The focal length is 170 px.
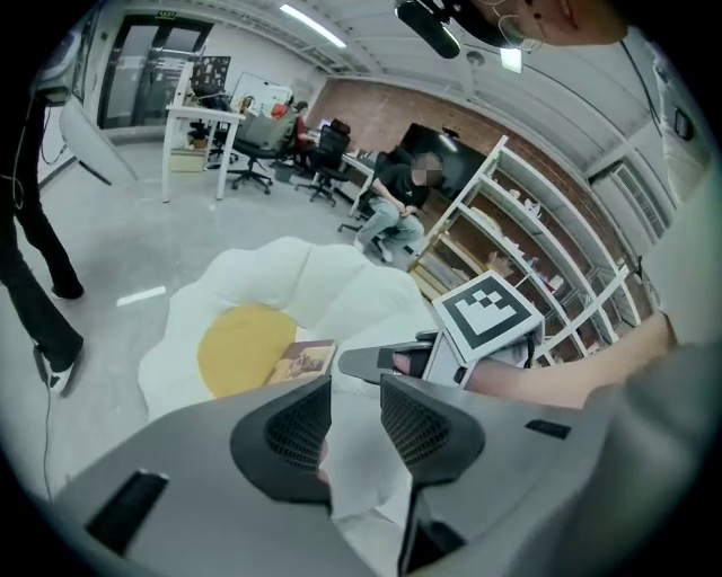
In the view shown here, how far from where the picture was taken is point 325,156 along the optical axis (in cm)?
210.9

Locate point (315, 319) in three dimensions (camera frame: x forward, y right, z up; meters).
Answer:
(0.594, -0.160, -0.099)

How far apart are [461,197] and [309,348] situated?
213.7cm

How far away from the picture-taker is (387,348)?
163 mm

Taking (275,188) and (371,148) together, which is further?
(371,148)

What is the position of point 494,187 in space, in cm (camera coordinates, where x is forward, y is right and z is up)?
(140.2, 146.2, 113.9)

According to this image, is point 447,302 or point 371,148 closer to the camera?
point 447,302

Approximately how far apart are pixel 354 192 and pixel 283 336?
3.381 m

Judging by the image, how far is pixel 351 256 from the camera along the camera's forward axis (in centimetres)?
61.1

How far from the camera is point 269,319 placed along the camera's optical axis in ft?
1.792

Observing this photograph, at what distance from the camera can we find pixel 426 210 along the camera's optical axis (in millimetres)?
2492

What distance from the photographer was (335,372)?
0.406 m

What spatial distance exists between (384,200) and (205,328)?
62.38 inches

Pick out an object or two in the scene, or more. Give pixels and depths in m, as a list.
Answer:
- book [299, 362]: 0.430 m

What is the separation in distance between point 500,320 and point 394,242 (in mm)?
1739

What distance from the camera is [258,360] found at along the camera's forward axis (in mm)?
435

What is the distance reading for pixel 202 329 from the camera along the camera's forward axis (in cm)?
41.1

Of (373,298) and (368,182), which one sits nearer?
(373,298)
